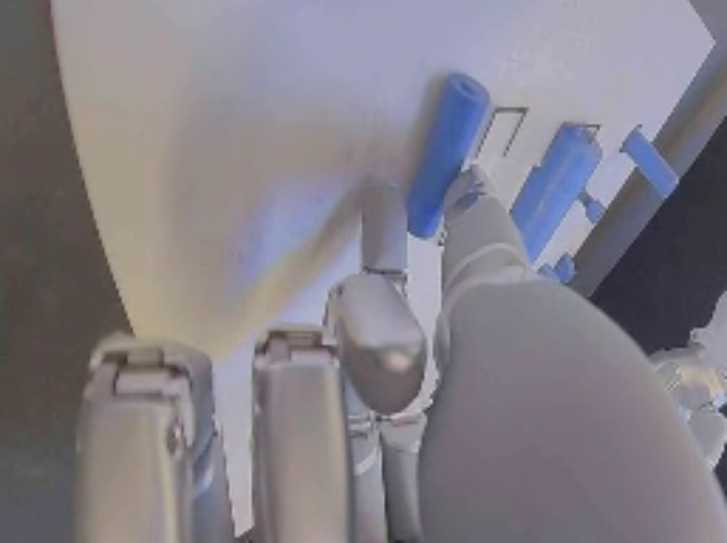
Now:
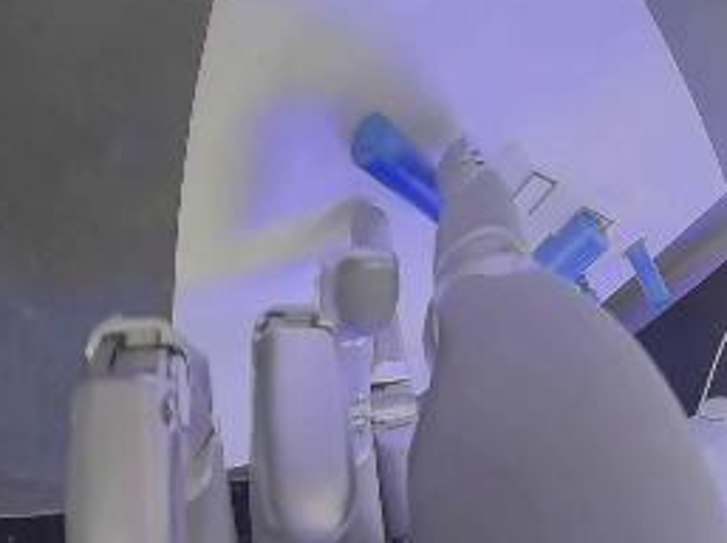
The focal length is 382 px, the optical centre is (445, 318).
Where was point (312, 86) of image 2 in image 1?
[212, 134]
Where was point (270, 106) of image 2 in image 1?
[175, 177]
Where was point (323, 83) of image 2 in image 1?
[223, 125]
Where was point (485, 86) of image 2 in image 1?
[411, 39]
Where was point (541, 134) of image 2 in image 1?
[495, 63]
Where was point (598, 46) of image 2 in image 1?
out of view
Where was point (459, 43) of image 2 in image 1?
[363, 6]
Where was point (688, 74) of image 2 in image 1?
out of view
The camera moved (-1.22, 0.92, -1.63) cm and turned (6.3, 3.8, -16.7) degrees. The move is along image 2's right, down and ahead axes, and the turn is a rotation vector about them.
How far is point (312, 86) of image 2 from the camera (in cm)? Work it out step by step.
Match in image 1: (212, 134)
Lens distortion: too large to triangulate
Depth by eye ≈ 9.2 cm
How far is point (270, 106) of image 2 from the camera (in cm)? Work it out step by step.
Match in image 1: (175, 177)
Lens distortion: too large to triangulate
Depth by eye ≈ 9.0 cm
